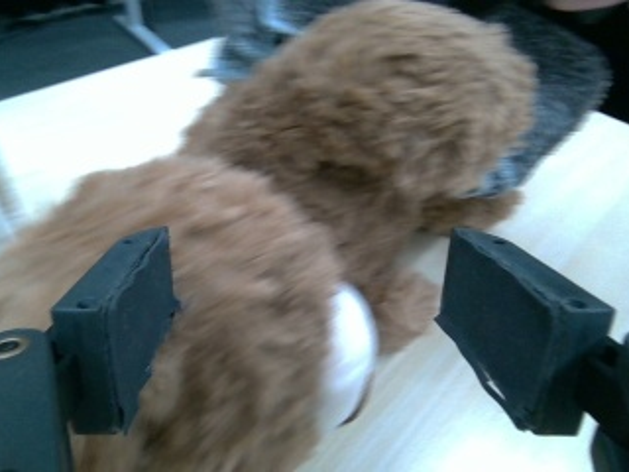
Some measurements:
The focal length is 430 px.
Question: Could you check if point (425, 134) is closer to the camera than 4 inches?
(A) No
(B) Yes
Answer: A

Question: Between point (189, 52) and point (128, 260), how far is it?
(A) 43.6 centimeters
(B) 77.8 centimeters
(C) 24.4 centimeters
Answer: A

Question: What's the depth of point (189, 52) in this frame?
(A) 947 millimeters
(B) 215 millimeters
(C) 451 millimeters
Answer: C

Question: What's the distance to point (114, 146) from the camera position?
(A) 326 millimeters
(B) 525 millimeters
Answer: A

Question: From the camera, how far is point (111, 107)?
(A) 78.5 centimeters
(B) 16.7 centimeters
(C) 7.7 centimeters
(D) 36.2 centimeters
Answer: D

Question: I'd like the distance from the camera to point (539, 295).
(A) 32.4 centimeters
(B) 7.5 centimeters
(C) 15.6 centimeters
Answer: B

